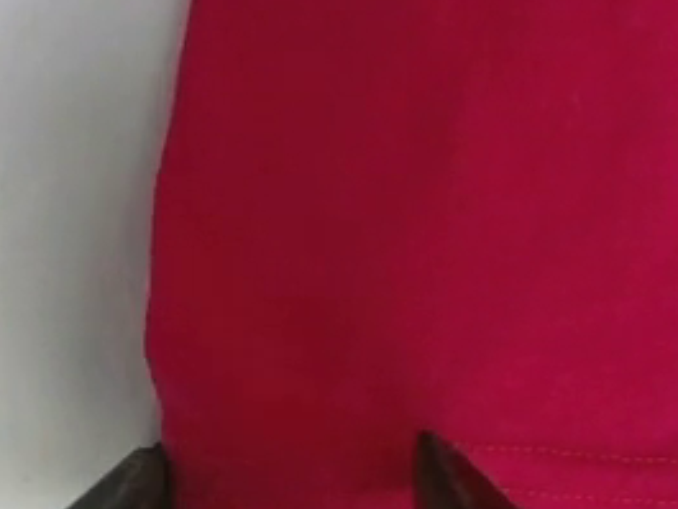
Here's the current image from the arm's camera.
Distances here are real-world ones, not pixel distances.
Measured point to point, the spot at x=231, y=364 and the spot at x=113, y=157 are 32mm apart.
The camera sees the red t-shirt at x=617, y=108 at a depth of 137mm.
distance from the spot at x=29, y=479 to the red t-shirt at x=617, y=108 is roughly 99mm
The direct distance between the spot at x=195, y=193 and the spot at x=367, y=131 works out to 24mm.
